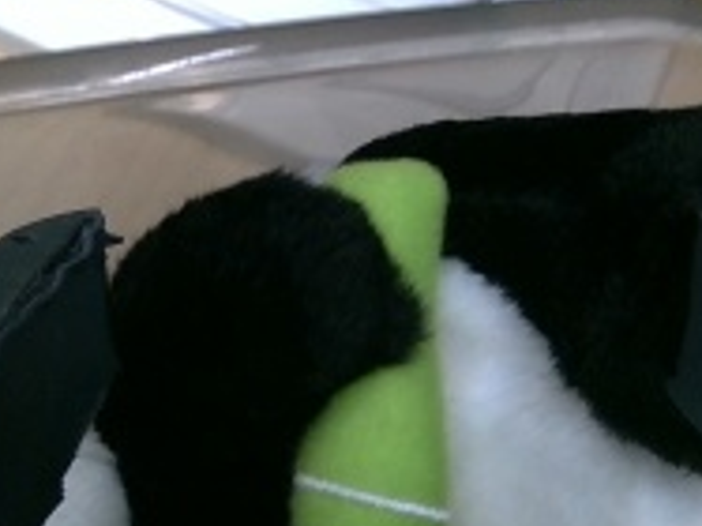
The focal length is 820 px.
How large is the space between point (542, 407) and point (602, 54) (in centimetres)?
5.9

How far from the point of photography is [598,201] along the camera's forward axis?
0.349 ft

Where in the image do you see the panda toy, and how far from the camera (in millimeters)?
(598,520), 116 millimeters

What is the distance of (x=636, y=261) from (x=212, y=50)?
7.1cm

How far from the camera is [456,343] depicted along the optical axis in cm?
12.3

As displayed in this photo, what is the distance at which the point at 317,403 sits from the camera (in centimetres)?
11.0

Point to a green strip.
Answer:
[381,448]

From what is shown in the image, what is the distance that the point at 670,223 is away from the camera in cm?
9.8

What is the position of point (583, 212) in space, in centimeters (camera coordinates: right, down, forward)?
(3.3, -0.7, 11.9)

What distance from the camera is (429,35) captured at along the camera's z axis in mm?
130

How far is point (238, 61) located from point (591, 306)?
0.212ft

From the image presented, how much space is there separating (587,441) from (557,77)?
0.060m

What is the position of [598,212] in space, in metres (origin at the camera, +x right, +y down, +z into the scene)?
(0.032, -0.007, 0.106)

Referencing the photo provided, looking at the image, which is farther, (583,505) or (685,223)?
(583,505)

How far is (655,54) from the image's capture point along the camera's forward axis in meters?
0.134

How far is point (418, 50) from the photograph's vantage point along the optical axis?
13.0 centimetres

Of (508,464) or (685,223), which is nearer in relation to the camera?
(685,223)

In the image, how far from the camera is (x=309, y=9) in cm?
27.3
